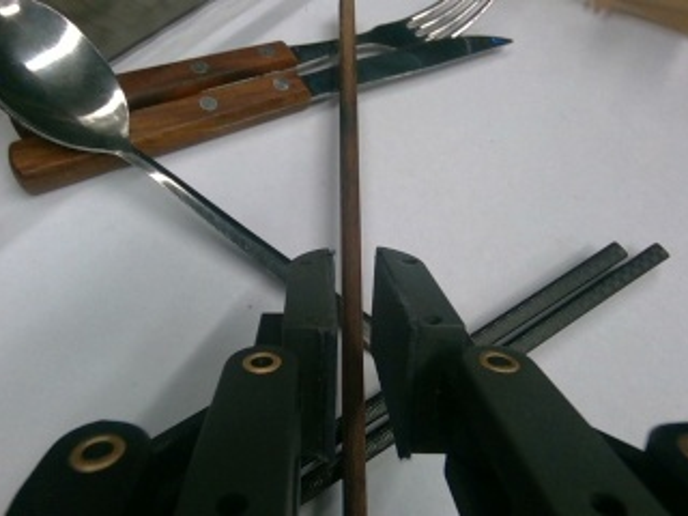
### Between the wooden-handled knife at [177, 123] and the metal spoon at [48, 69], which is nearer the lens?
the metal spoon

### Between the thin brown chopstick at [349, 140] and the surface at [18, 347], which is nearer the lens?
the surface at [18, 347]

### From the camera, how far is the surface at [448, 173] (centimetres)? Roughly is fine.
17 centimetres

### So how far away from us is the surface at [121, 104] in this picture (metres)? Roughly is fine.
0.14 metres

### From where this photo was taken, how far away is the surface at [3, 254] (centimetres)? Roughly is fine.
12 centimetres

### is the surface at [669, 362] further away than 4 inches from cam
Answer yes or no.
yes

